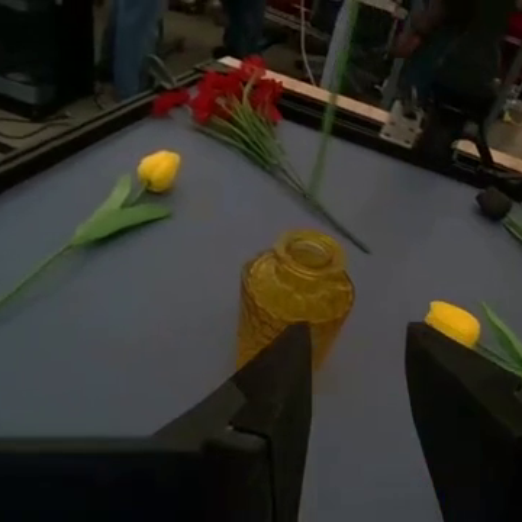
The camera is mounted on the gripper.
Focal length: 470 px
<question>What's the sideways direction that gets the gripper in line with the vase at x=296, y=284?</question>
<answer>Left</answer>
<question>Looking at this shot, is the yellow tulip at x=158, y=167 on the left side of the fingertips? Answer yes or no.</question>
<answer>Yes</answer>
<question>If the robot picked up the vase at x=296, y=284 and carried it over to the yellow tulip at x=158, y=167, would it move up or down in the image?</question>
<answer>Up</answer>
